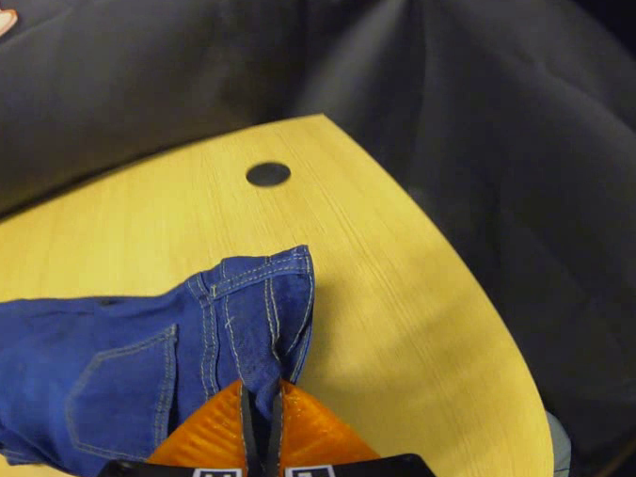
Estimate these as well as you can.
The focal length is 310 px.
[request] Can you tell how far the surface at 223,202 is from the camera?
A. 10 inches
B. 17 inches
[reply] A
[request] Depth-wise, the surface at 360,427 or the surface at 315,325: which comes first?
A. the surface at 360,427
B. the surface at 315,325
[reply] A
[request] What is the distance between the camera and the surface at 460,419?
A. 3 inches
B. 11 inches
C. 5 inches
D. 1 inch
[reply] C
[request] For the log: distance between the surface at 223,202 and the surface at 360,427?
A. 23 inches
B. 9 inches
C. 14 inches
D. 6 inches
[reply] B
[request] What is the distance between the surface at 460,419 and the surface at 315,325, measured point to point?
A. 3 inches
B. 5 inches
[reply] B
[request] The surface at 54,357 — depth?
A. 5 inches
B. 3 inches
[reply] A
[request] distance camera the surface at 357,406
A. 6 inches
B. 3 inches
[reply] A
